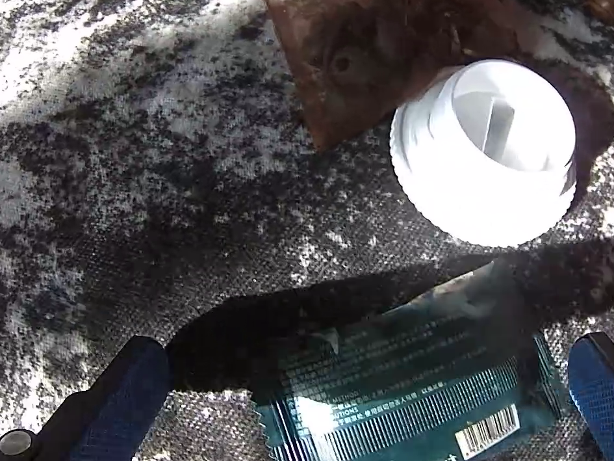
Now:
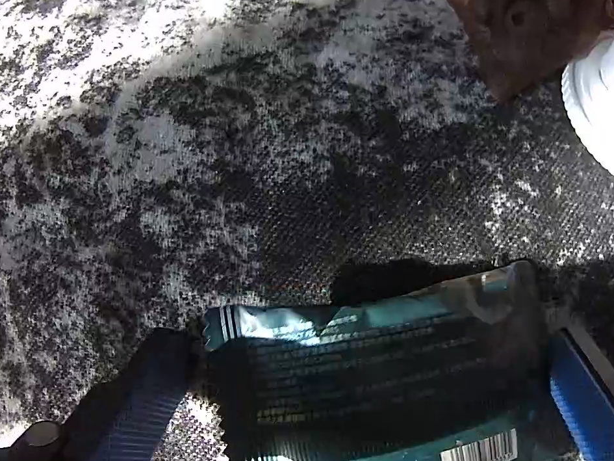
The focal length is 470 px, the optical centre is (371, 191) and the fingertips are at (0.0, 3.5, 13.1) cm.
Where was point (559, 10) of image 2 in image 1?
[392, 52]
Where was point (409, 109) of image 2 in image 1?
[226, 159]
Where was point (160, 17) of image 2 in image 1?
[20, 59]
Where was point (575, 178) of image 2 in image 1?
[394, 228]
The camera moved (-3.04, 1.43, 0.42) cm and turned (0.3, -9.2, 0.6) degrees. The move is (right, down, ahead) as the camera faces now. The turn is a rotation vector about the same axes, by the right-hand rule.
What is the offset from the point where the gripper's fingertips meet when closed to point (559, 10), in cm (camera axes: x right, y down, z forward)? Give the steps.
Match in image 1: (392, 52)
Lens distortion: too large to triangulate
Estimated depth ≈ 13.1 cm
Right of the camera ≈ 5.9 cm
Down from the camera ≈ -5.7 cm
From the fingertips = (right, down, depth) − fingertips = (5.9, -5.7, 13.1) − (0.0, 3.5, 13.1) = (5.9, -9.2, 0.0) cm
Between the fingers? no
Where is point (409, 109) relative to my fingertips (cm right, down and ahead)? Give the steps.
Match in image 1: (226, 159)
Lens distortion: small
Corrected for the turn = (226, 159) rotated by (-0.3, 9.2, -0.6) degrees = (305, 164)
Shift in x = 305 − 409 = -104 px
Pixels from centre = 305 − 371 = -66 px
Depth = (focal length × move right − pixels from centre × move ahead) / shift = (470 × (-3.04) − (-66) × 0.42) / (-104) = (-1428.8 − (-27.72)) / (-104) = -1401.08 / (-104) = 13.5 cm
Right of the camera = (x − centre x) × depth / focal length = (409 − 371) × 13.5 / 470 = 1.1 cm
Down from the camera = (y − centre y) × depth / focal length = (109 − 191) × 13.5 / 470 = -2.4 cm
From the fingertips = (right, down, depth) − fingertips = (1.1, -2.4, 13.5) − (0.0, 3.5, 13.1) = (1.1, -5.9, 0.4) cm
Between the fingers? no
